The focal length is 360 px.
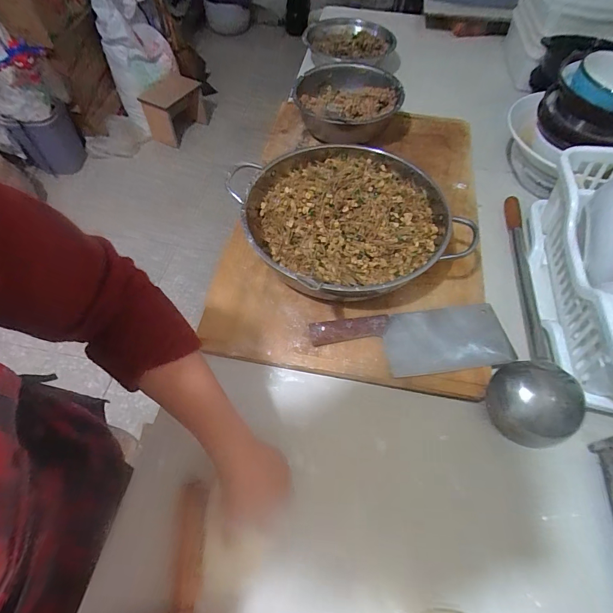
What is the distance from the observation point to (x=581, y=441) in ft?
1.627

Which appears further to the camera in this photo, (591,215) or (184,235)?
(184,235)

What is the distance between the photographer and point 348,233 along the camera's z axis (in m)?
0.605

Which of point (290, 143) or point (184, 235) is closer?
point (290, 143)

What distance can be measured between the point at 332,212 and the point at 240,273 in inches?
7.26

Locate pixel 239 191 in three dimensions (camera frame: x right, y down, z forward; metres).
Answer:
(-0.112, -0.193, 0.611)

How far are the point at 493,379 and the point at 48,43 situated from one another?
219.2 cm

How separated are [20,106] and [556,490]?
2.399m

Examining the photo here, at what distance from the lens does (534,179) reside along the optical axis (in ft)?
2.416

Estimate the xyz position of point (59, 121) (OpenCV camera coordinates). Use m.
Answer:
(-1.386, -1.038, 2.041)

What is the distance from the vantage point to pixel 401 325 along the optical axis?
1.764 feet

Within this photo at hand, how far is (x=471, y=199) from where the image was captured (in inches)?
28.18

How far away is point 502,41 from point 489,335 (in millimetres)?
1178

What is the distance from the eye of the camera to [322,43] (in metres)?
1.046

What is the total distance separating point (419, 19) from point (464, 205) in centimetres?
88.4

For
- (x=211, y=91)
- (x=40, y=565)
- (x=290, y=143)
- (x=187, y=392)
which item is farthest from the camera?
(x=211, y=91)

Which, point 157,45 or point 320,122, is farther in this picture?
point 157,45

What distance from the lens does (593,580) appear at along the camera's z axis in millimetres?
420

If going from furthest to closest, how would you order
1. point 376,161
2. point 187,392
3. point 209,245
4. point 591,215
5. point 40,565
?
point 209,245 → point 376,161 → point 591,215 → point 40,565 → point 187,392

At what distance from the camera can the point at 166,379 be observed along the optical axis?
0.345 meters

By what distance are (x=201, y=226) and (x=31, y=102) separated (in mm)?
928

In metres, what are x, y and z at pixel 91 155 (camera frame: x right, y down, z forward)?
(-1.259, -0.886, 2.131)

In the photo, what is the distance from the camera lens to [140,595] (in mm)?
379
